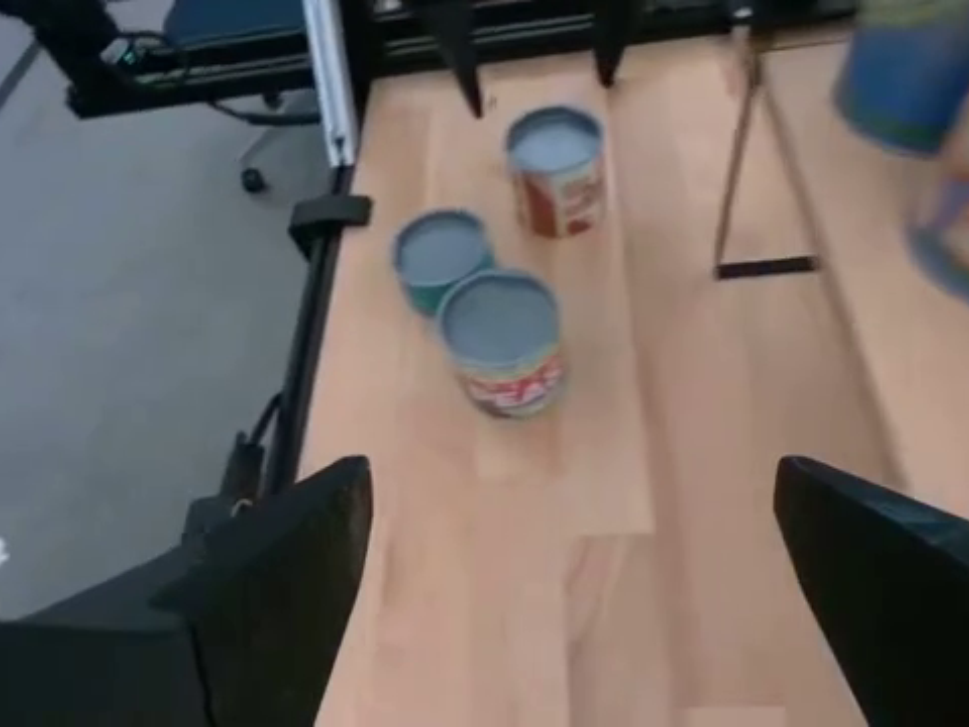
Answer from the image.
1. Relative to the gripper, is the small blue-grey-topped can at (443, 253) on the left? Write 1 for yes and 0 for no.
1
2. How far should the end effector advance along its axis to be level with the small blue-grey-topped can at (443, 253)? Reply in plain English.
The forward distance from the fingertips along the approach axis to the small blue-grey-topped can at (443, 253) is 31 cm.
